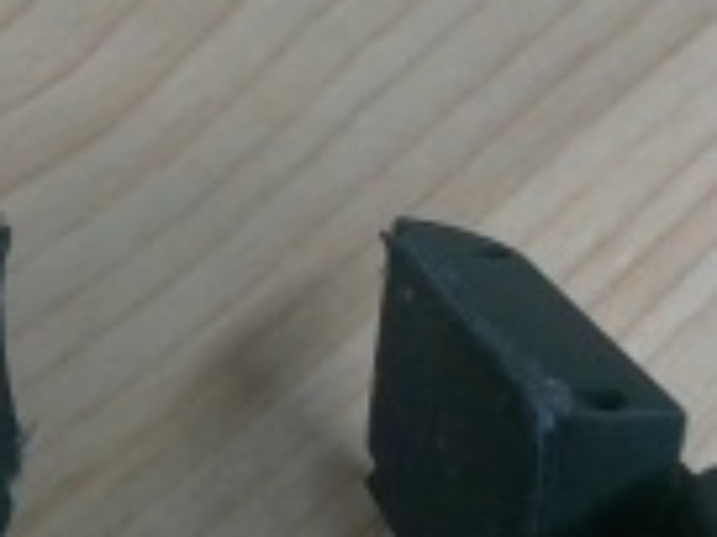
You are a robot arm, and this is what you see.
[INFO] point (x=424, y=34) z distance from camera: 14.5 centimeters
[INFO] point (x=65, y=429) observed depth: 10.6 centimeters
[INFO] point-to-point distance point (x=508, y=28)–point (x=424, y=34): 1.1 centimeters
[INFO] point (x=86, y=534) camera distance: 10.1 centimeters
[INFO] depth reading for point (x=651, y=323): 13.2 centimeters
